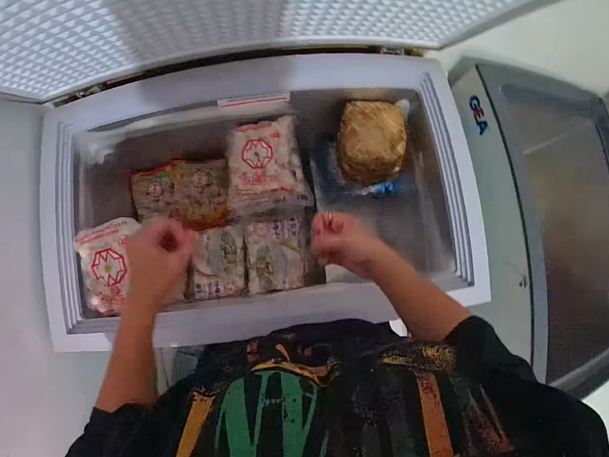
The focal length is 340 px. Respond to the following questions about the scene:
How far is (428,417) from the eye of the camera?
0.612 feet

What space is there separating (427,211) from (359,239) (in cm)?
39.1

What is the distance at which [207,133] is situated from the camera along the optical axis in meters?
0.901

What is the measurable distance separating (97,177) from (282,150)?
2.084 ft

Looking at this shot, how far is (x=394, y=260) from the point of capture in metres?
0.392

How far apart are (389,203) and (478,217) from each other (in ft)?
1.458

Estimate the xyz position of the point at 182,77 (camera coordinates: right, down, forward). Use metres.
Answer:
(-0.236, -0.320, 0.618)

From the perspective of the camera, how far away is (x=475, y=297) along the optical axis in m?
0.603

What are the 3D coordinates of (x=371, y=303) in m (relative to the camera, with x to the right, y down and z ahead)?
(0.114, 0.122, 0.551)

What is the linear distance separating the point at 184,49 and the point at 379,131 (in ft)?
1.383

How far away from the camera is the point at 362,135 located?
701 mm

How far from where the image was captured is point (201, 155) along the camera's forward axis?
908 millimetres

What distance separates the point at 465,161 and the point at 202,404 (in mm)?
628

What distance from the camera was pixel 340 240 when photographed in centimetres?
41.7

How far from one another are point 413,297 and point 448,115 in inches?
17.61

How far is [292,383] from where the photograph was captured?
0.735ft

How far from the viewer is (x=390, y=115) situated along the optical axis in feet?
2.299

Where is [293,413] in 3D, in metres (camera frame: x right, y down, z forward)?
(-0.004, 0.123, 0.202)
